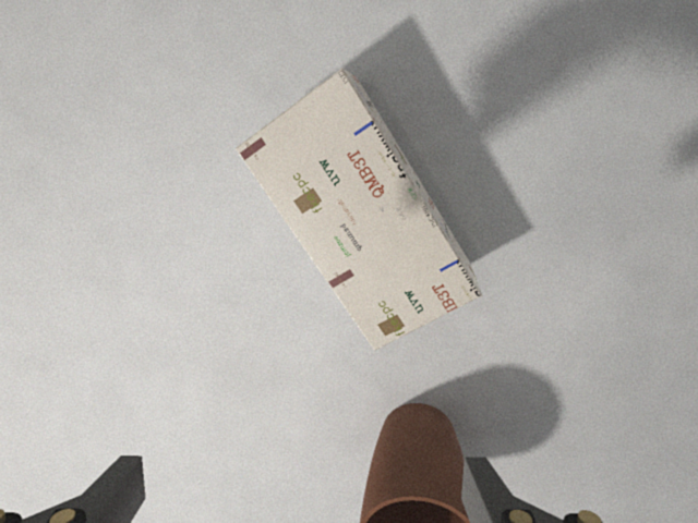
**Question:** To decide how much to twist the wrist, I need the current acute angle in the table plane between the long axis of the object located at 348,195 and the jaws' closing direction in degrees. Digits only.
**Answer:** 56

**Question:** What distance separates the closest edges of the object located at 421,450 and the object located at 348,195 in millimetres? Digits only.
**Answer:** 64

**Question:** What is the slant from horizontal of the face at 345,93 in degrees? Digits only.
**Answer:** 0

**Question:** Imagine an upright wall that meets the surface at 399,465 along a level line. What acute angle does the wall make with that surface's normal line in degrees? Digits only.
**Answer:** 88

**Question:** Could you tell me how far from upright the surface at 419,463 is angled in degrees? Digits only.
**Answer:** 2

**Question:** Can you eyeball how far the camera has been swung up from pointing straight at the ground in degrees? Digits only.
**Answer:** 20

